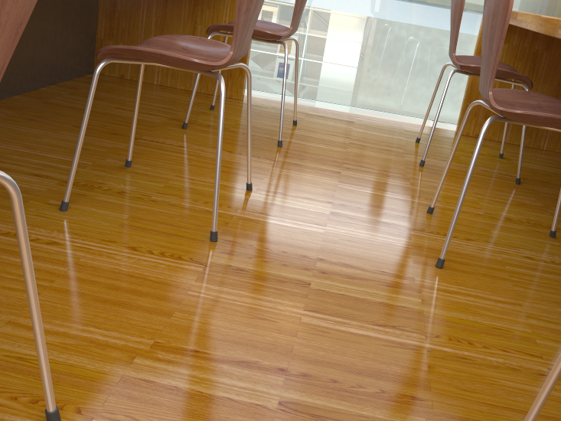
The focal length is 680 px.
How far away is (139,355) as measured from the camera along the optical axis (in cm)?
109

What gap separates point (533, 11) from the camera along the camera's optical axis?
3071 millimetres

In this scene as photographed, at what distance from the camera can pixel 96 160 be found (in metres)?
1.99

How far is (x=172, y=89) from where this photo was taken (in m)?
3.19

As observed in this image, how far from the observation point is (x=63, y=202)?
159 centimetres

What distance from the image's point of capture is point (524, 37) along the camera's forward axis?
9.98 ft

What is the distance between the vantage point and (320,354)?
1170mm

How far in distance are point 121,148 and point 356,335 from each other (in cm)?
118

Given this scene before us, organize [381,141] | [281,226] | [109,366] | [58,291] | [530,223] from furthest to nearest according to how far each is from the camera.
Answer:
1. [381,141]
2. [530,223]
3. [281,226]
4. [58,291]
5. [109,366]

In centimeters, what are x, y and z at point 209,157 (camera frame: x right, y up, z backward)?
(-23, 17, -220)

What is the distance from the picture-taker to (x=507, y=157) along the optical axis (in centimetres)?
291

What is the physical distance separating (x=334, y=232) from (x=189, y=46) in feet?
2.04

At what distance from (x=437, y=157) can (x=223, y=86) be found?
1.42 meters

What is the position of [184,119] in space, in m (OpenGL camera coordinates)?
(-0.37, 0.35, -2.64)

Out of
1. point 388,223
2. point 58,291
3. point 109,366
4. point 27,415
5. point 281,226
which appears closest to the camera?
point 27,415

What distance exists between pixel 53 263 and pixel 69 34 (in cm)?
185

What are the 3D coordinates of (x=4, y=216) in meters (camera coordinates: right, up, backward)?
(-0.61, -0.01, -1.52)

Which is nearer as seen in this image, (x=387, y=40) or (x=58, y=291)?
(x=58, y=291)

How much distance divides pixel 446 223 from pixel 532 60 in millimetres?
1511

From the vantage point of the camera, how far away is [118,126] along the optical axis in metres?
2.39

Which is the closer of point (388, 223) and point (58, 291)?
point (58, 291)

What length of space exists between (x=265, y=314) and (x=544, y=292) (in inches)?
27.9

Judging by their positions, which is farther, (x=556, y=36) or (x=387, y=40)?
(x=387, y=40)
